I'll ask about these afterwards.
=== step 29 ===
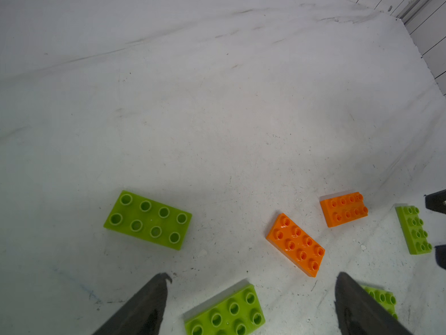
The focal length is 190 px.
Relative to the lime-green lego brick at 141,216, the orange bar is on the right in the image.
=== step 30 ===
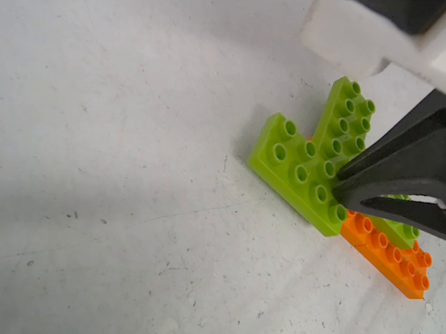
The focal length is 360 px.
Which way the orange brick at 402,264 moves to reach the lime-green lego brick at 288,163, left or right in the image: left.
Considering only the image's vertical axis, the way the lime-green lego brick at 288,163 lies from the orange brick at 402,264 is up.
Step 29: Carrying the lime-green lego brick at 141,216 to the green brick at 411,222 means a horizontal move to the right in the frame.
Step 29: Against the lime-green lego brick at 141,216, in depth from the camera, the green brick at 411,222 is farther.
